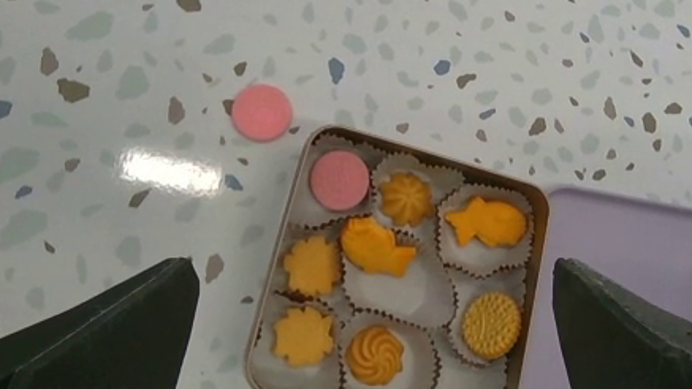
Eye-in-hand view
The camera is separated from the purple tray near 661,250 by 52.5 cm.
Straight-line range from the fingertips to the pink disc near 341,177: 30.6 cm.
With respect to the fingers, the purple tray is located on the right.
